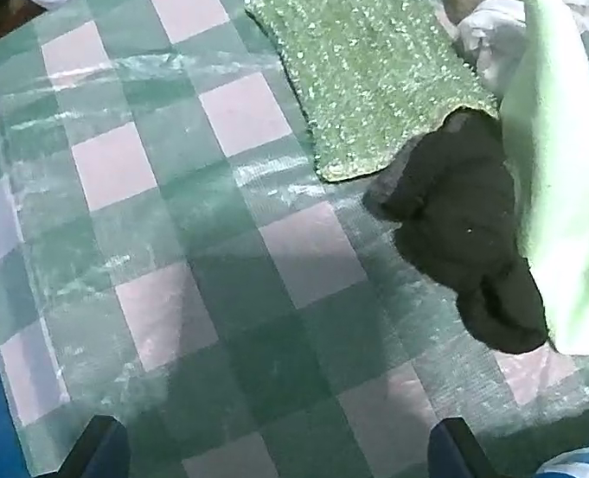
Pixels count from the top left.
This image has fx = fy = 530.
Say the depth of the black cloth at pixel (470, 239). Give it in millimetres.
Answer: The depth is 169 millimetres.
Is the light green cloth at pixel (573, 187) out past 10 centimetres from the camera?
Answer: yes
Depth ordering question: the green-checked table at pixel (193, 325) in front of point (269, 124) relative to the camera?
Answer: yes
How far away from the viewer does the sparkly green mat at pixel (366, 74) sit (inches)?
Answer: About 8.3 inches from the camera.
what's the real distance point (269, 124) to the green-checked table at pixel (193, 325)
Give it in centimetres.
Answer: 8.9 centimetres or so.
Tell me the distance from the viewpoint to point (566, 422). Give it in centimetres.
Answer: Maybe 17.2 centimetres.
